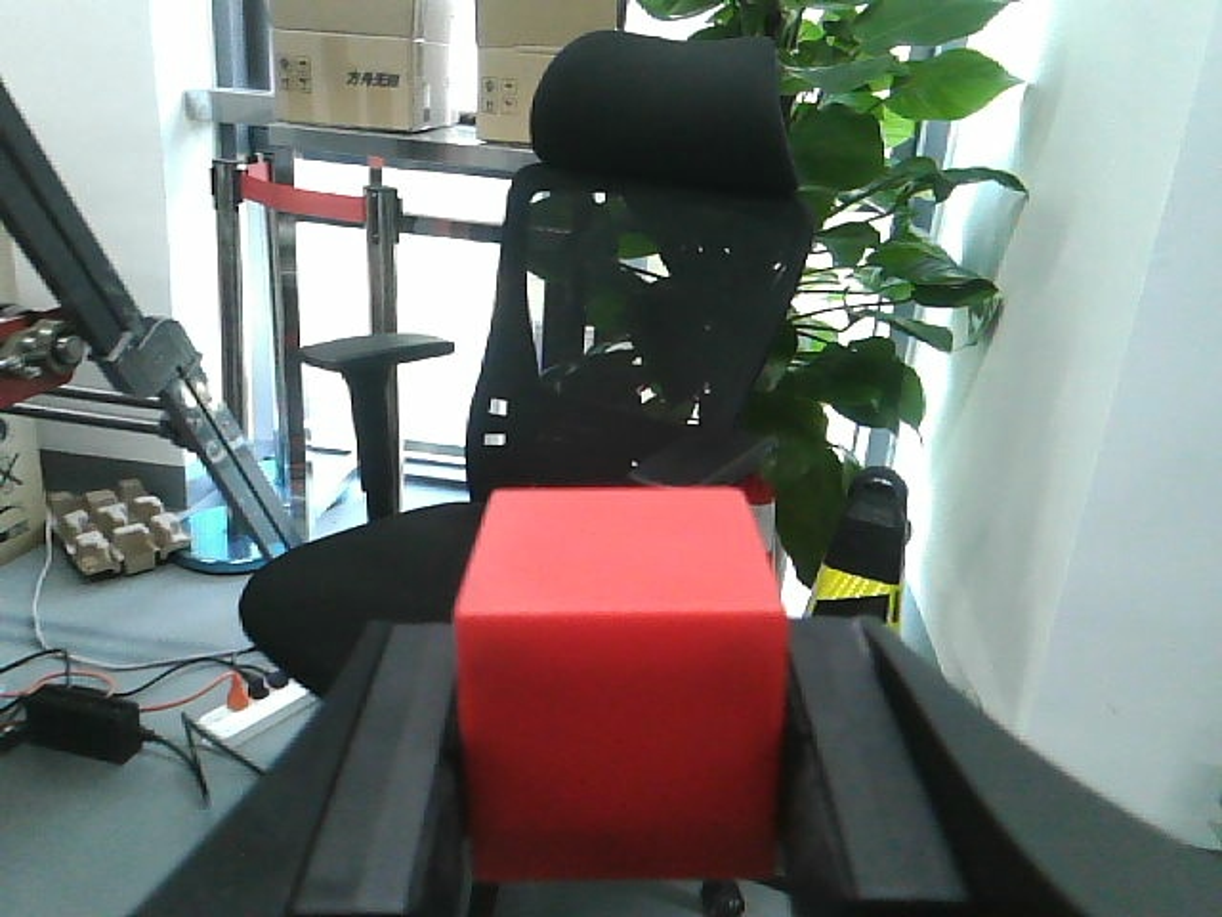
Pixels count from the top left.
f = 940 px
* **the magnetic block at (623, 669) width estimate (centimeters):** 3.1
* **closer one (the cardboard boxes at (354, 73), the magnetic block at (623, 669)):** magnetic block
